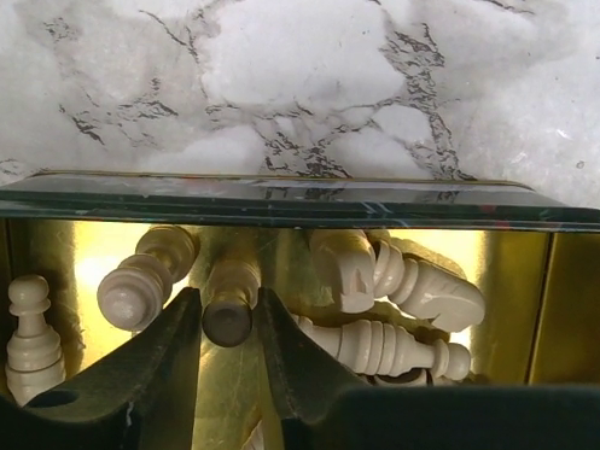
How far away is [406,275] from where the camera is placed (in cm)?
15.1

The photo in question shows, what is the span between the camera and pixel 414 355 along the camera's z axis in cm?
15.8

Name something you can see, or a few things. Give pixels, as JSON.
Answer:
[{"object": "gold tray", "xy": [280, 193]}]

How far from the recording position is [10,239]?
0.16m

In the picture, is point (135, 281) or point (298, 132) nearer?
point (135, 281)

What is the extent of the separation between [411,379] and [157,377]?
99 mm

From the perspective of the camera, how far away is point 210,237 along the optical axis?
0.16m

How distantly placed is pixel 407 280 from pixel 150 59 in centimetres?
9.9

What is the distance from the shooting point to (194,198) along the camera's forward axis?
0.385 ft

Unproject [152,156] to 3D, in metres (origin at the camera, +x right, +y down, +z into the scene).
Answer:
(-0.046, -0.021, 0.159)

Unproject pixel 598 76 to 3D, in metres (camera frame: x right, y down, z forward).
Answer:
(0.086, -0.043, 0.159)

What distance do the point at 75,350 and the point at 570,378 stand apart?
151mm

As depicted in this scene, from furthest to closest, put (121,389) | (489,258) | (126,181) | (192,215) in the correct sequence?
(489,258) → (126,181) → (192,215) → (121,389)

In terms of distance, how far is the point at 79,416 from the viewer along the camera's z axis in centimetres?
6.0

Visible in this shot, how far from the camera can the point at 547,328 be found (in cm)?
16.7

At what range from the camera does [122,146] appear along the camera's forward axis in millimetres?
157

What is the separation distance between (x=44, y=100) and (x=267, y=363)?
0.11 m

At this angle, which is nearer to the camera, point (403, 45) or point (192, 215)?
point (192, 215)
